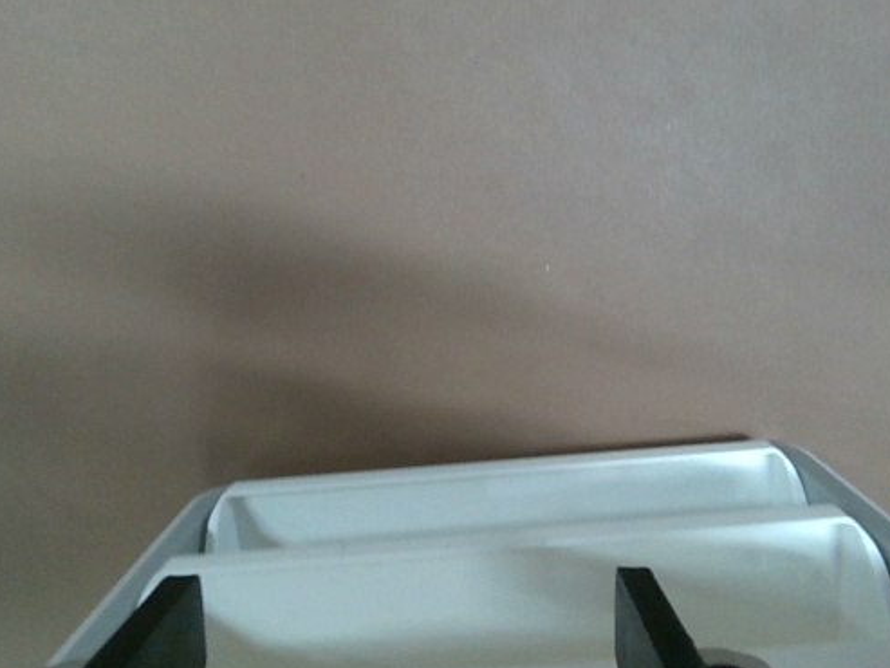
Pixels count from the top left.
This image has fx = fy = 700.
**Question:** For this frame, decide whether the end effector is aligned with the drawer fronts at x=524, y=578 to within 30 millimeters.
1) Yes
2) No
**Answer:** 2

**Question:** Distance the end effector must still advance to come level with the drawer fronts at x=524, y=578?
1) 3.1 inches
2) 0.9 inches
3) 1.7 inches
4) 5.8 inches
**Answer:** 1

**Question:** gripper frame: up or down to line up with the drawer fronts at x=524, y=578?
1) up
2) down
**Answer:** 2

